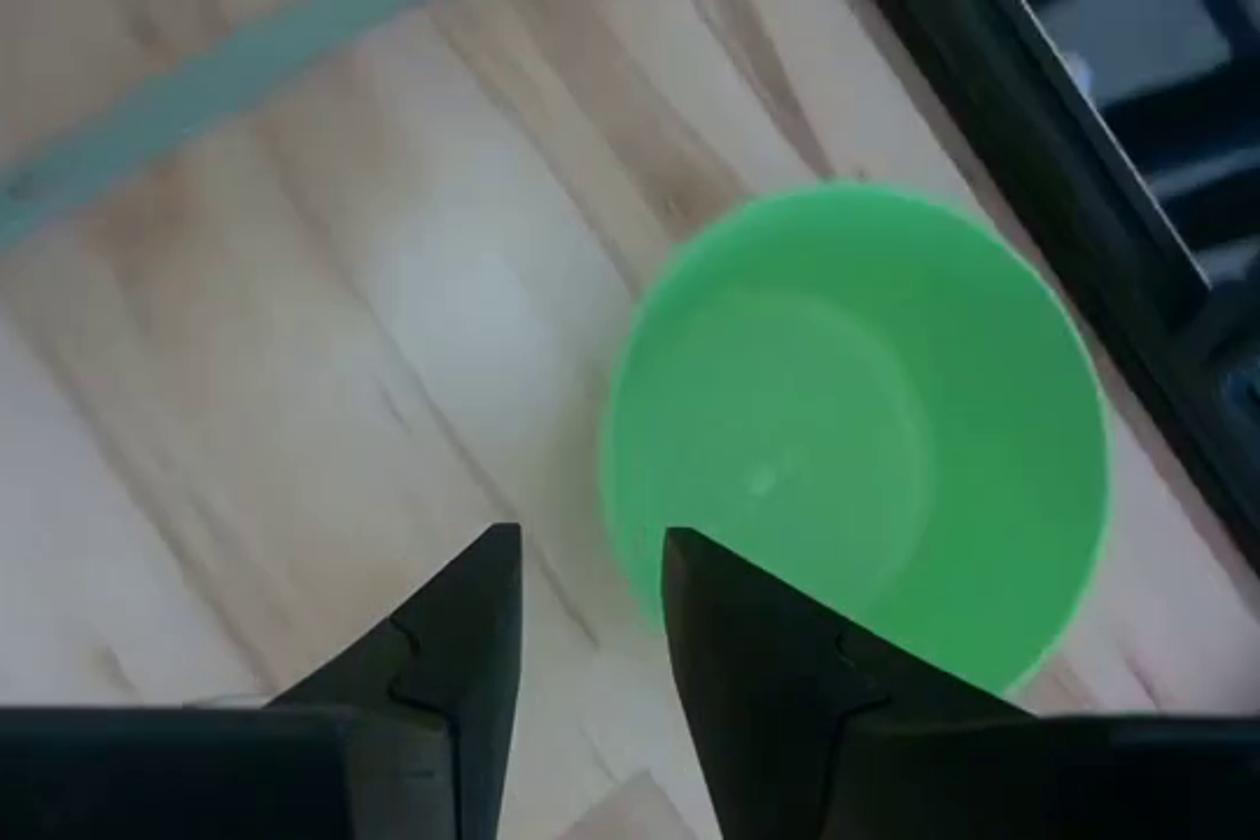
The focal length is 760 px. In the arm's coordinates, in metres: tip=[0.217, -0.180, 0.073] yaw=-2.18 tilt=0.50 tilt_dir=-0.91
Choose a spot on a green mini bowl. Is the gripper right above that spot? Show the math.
Green mini bowl: pixel (857, 421)
Going straight down, the gripper lands at: (511, 538)
Offset right in the image ≈ 0.096 m
Offset up in the image ≈ 0.032 m
Image right, in the arm's axes = (cos(yaw), sin(yaw)) = (cos(-2.18), sin(-2.18)) = (-0.572, -0.820)
Image up, in the arm's axes = (-sin(yaw), cos(yaw)) = (0.820, -0.572)
Move = offset right × image right + offset up × image up = 0.096 × (-0.572, -0.820) + 0.032 × (0.820, -0.572) = (-0.029, -0.097) m
New position = tip + move = (0.217, -0.180) + (-0.029, -0.097) = (0.188, -0.277) m
Length of the move = √((-0.029)² + (-0.097)²) = 0.101 m
Lined up (within 0.02 m)? 0.101 ≥ 0.02, so no
